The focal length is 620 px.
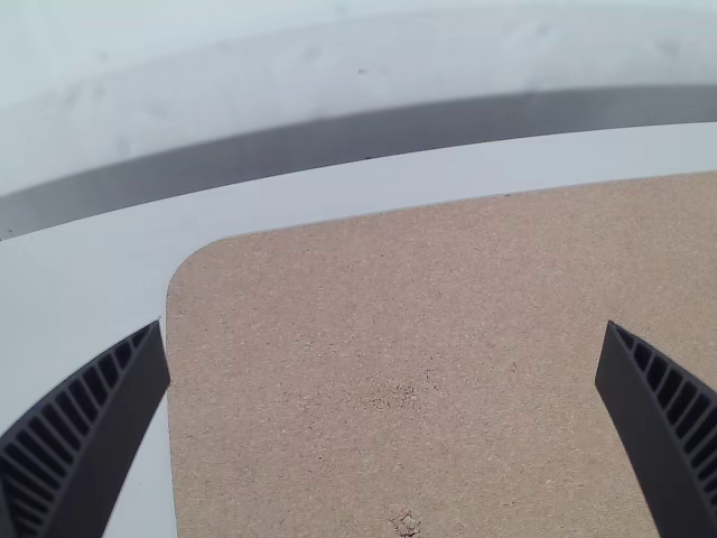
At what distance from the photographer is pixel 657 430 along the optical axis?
0.327 feet

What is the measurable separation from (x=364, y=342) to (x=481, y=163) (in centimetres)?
14.9

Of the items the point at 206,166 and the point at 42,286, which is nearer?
the point at 42,286

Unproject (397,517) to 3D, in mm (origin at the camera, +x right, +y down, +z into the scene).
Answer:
(5, 117, 285)

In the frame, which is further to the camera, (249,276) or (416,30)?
(416,30)

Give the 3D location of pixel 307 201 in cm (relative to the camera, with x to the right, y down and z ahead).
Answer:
(-5.0, -5.0, 39.0)

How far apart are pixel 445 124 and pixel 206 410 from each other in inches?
20.72

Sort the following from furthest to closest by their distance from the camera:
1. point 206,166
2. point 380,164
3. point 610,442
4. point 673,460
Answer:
point 206,166 → point 380,164 → point 610,442 → point 673,460

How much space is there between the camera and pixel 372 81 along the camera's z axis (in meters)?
0.672

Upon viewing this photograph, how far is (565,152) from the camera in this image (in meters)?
0.404

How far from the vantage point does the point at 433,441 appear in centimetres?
30.6

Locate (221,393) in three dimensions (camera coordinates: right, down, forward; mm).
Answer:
(-90, 62, 323)

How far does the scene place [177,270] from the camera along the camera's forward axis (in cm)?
36.6

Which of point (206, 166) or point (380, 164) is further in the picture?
point (206, 166)

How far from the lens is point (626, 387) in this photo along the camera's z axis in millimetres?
116

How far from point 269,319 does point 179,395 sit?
6.8 cm

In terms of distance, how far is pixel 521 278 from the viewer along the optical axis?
13.88 inches

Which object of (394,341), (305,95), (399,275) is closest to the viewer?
(394,341)

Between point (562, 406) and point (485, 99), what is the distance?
19.46 inches

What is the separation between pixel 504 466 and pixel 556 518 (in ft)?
0.130

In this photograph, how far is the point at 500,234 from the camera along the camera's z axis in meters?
0.369

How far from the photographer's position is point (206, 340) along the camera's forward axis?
34.1cm

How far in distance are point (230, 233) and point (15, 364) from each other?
0.581 feet
